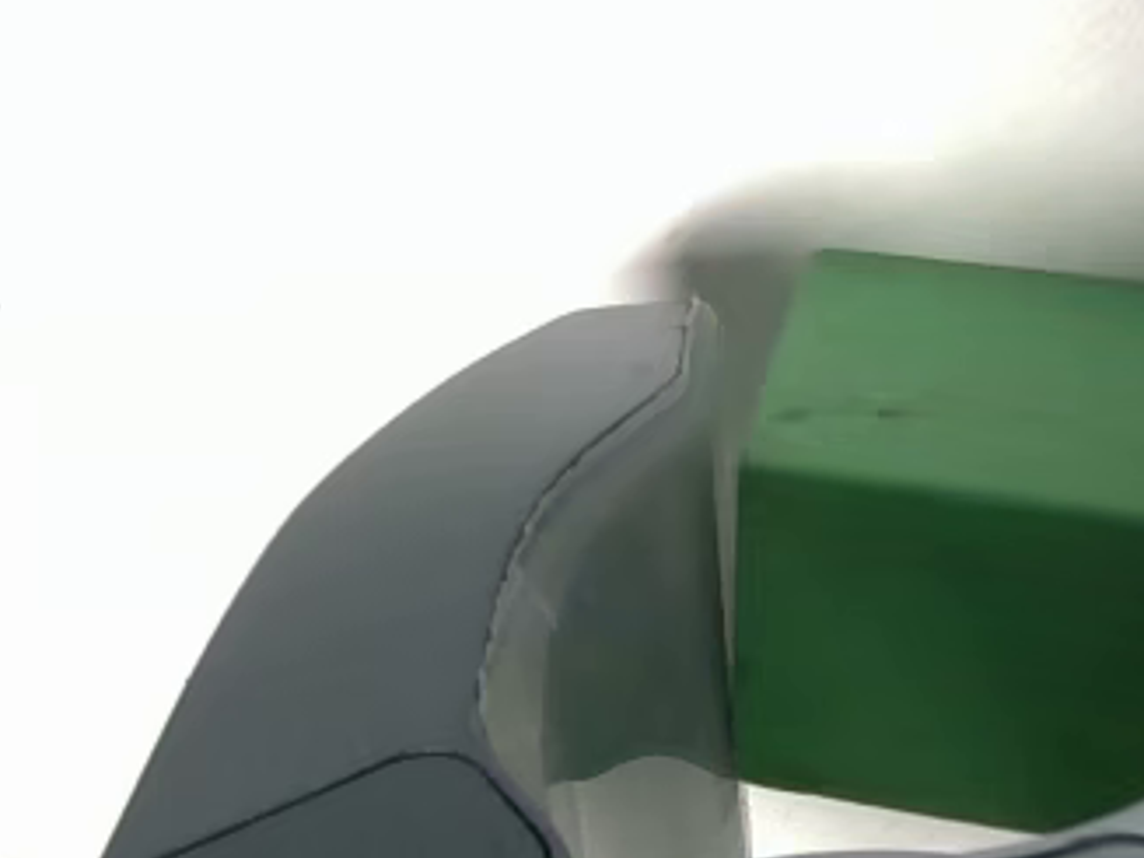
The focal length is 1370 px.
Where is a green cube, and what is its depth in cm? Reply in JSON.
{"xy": [977, 548], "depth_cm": 11.2}
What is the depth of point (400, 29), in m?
0.14
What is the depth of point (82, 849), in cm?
24.9
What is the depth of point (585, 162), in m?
0.14
